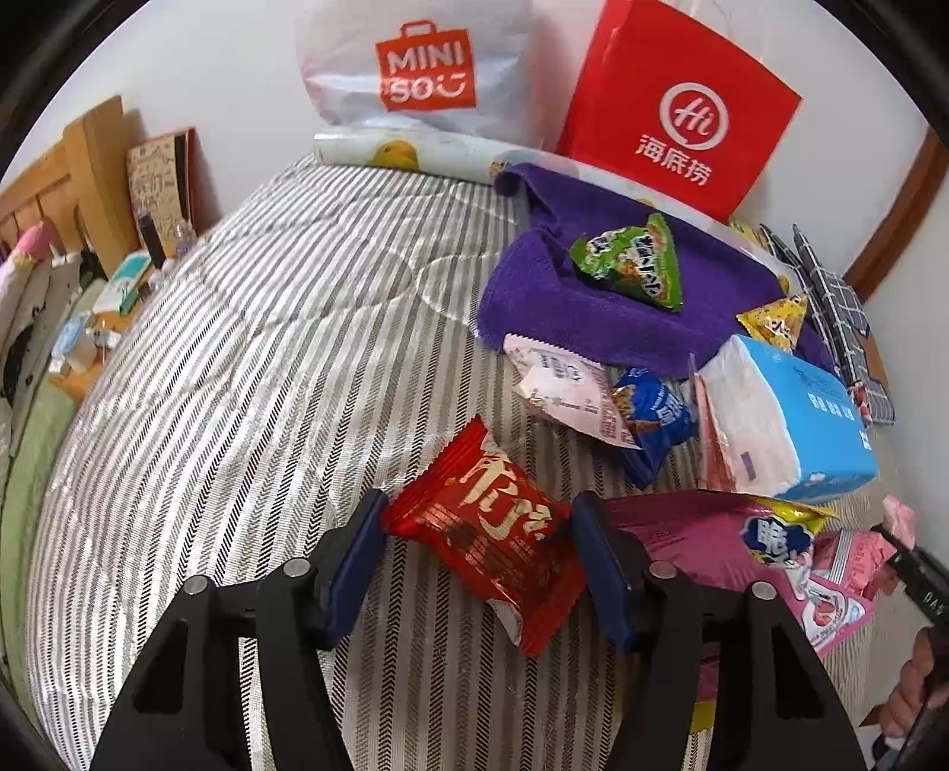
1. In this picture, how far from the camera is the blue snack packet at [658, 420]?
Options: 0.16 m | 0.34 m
0.16 m
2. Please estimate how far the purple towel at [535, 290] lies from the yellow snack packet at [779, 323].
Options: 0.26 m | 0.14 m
0.26 m
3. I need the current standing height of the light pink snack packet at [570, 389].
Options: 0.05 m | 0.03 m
0.03 m
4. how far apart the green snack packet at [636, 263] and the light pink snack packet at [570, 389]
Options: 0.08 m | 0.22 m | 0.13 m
0.13 m
